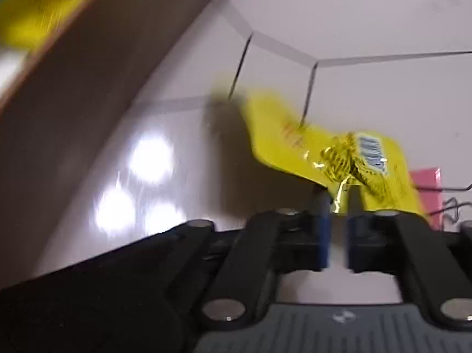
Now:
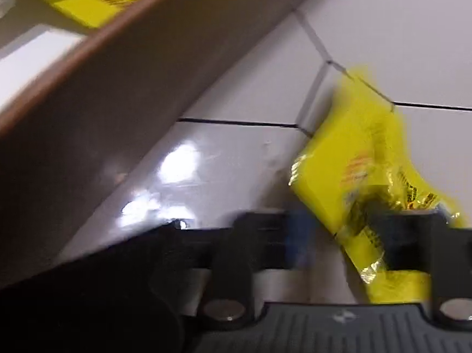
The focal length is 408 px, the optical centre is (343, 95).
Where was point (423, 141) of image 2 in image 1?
[354, 91]
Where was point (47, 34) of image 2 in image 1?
[6, 60]
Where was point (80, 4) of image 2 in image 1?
[29, 28]
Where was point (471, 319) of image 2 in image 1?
on the gripper
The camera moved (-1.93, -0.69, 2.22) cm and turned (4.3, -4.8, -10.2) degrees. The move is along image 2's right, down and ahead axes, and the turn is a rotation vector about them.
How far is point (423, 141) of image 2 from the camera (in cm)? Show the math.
Match in image 1: (354, 91)
Lens distortion: small
Without the rotation = (354, 91) rotated by (-4.3, 4.8, 10.2) degrees = (386, 127)
Shift in x = 386 - 423 = -37 px
Pixels from centre = 386 - 343 = 43 px
Depth = (focal length × move right - pixels from centre × move ahead) / shift = (408 × (-1.93) - 43 × 2.22) / (-37) = (-787.44 - 95.46) / (-37) = -882.9 / (-37) = 23.9 cm
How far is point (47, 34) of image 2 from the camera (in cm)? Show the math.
Match in image 1: (6, 60)
Lens distortion: too large to triangulate
Depth by eye ≈ 13.8 cm
